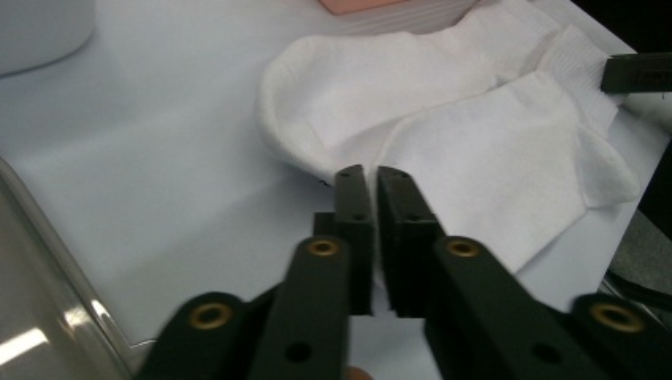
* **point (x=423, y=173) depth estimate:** 14 cm.
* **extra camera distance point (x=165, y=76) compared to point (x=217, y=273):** 3 cm.
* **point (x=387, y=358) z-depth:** 11 cm.
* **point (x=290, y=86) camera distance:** 14 cm.
